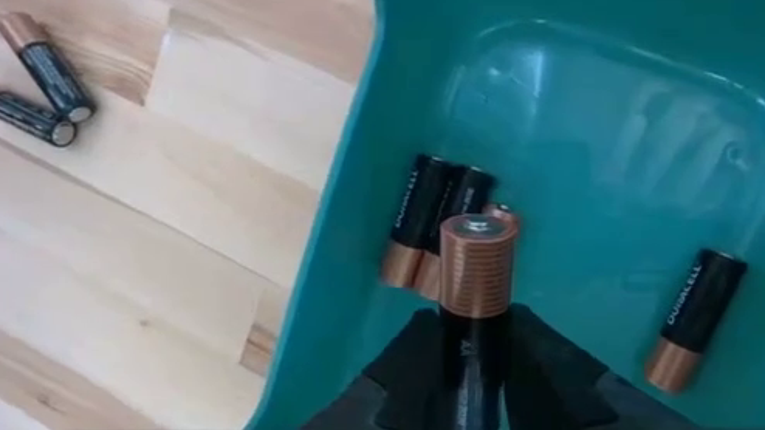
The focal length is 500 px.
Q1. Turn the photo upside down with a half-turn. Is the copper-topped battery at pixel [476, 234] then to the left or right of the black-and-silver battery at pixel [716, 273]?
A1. right

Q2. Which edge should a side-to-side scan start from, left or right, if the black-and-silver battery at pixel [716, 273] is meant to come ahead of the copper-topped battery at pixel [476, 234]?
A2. right

